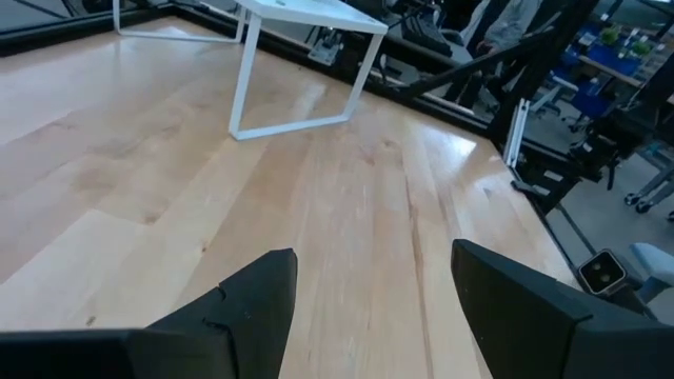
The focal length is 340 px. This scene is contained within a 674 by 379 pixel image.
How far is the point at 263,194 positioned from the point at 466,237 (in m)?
0.248

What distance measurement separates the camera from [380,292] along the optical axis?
0.996 ft

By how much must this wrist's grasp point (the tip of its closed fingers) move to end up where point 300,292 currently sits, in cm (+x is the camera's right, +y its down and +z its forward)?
(-4.2, 6.1, 16.5)

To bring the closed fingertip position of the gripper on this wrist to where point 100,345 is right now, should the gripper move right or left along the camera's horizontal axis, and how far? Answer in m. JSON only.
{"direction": "left", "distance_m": 0.035}

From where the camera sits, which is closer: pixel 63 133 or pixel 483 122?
pixel 63 133

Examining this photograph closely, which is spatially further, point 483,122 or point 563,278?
point 483,122

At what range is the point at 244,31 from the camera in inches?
27.81

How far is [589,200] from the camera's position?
9.627 feet

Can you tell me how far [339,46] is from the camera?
2.341 ft

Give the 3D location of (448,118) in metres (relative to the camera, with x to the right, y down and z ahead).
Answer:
(0.237, -0.164, 0.746)

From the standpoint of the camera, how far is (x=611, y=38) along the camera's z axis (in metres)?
3.477

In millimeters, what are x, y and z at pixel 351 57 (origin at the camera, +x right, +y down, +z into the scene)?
(24, -285, 714)

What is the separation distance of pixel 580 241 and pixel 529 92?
2.064m

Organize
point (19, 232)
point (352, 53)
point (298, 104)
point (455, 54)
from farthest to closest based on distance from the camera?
point (455, 54) > point (352, 53) > point (298, 104) > point (19, 232)

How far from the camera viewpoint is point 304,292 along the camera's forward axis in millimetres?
276

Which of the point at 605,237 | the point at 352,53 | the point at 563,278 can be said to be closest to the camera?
the point at 563,278

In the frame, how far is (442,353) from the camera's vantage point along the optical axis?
275 mm

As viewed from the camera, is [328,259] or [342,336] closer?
[342,336]

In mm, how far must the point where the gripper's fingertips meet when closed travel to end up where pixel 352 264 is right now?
213

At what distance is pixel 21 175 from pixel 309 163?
268 millimetres

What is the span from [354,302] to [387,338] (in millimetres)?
38

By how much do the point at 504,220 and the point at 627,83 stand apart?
414.9 centimetres

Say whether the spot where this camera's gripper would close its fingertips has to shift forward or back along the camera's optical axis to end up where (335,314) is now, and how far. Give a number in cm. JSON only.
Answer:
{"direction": "forward", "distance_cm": 15.9}

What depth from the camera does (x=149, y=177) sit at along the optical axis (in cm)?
31.4

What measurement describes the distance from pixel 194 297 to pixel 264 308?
7.55 inches

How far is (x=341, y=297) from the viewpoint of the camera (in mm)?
284

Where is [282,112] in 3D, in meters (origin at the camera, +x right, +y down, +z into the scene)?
(-0.086, -0.122, 0.514)
